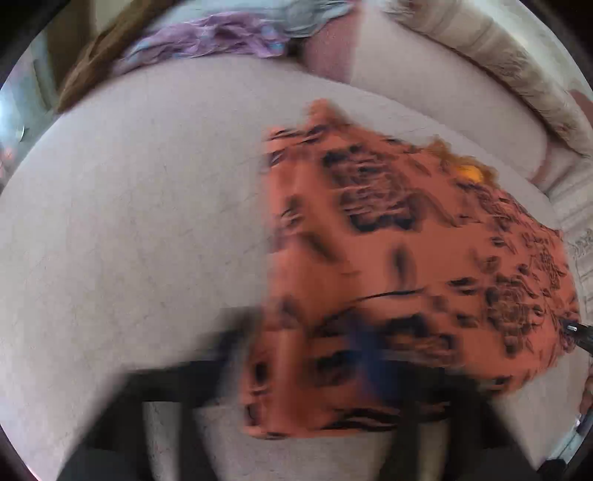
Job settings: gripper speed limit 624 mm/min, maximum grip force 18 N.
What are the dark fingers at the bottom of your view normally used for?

They are normally used for grasping and holding objects.

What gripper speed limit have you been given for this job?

624 mm/min

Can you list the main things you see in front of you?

I see an orange cloth with a dark floral print, a pale surface, some bunched-up fabrics, a patterned cushion or bolster-like item, and dark gripper fingers.

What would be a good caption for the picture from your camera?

A gripper reaches toward a piece of patterned fabric laid out on a pale, padded-looking surface.

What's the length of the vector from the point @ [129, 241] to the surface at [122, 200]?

4.9 cm

